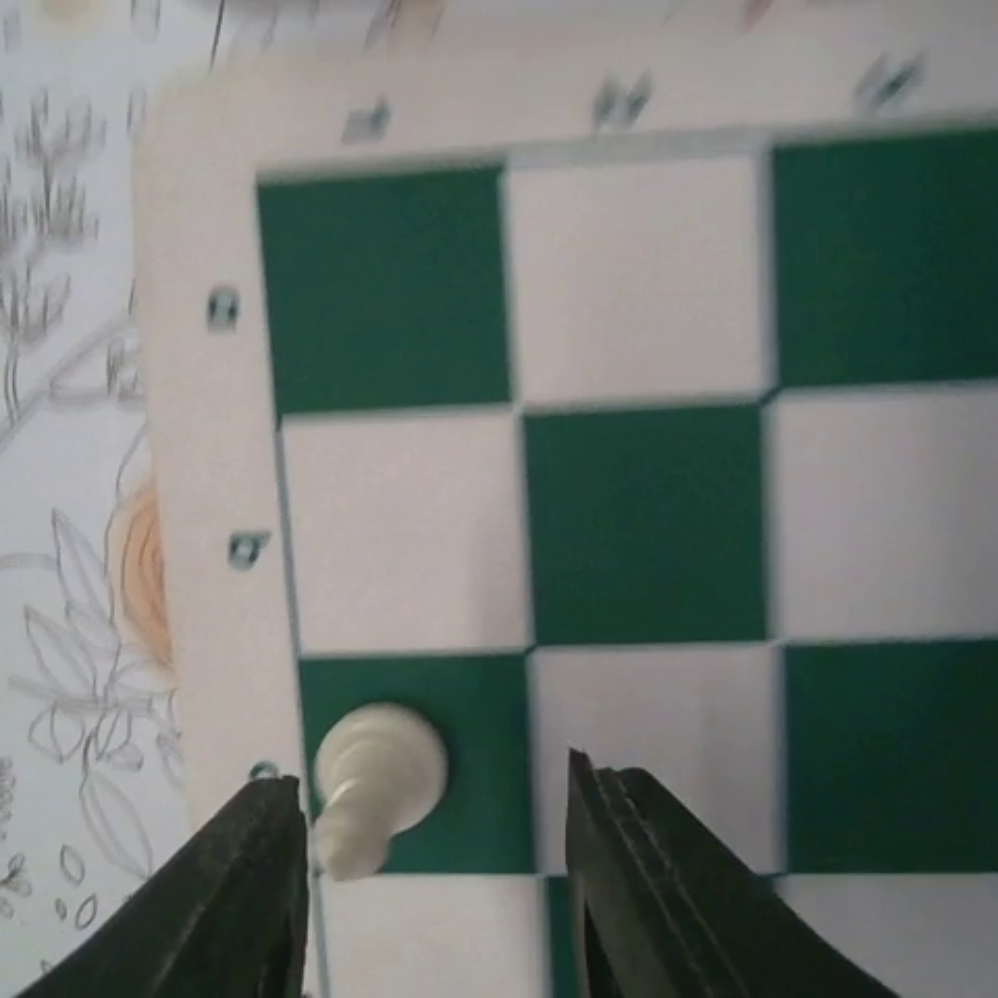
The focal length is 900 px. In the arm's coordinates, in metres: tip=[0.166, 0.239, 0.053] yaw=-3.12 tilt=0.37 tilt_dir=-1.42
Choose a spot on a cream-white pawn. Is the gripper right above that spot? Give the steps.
Cream-white pawn: pixel (379, 753)
Where the gripper would land: (472, 700)
Offset right in the picture ≈ -0.014 m
Offset up in the picture ≈ -0.007 m
Picture right, in the arm's axes = (cos(yaw), sin(yaw)) = (cos(-3.12), sin(-3.12)) = (-1.000, -0.022)
Picture up, in the arm's axes = (-sin(yaw), cos(yaw)) = (0.022, -1.000)
Move = offset right × picture right + offset up × picture up = -0.014 × (-1.000, -0.022) + (-0.007) × (0.022, -1.000) = (0.014, 0.007) m
New position = tip + move = (0.166, 0.239) + (0.014, 0.007) = (0.180, 0.246) m
Length of the move = √(0.014² + 0.007²) = 0.016 m
Lined up (within 0.02 m)? 0.016 < 0.02, so yes
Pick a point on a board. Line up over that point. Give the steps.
Board: pixel (734, 452)
Where the gripper would land: (472, 700)
Offset right in the picture ≈ 0.039 m
Offset up in the picture ≈ 0.038 m
Picture right, in the arm's axes = (cos(yaw), sin(yaw)) = (cos(-3.12), sin(-3.12)) = (-1.000, -0.022)
Picture up, in the arm's axes = (-sin(yaw), cos(yaw)) = (0.022, -1.000)
Move = offset right × picture right + offset up × picture up = 0.039 × (-1.000, -0.022) + 0.038 × (0.022, -1.000) = (-0.038, -0.039) m
New position = tip + move = (0.166, 0.239) + (-0.038, -0.039) = (0.128, 0.200) m
Length of the move = √((-0.038)² + (-0.039)²) = 0.054 m
Lined up before the move (within 0.02 m)? 0.054 ≥ 0.02, so no
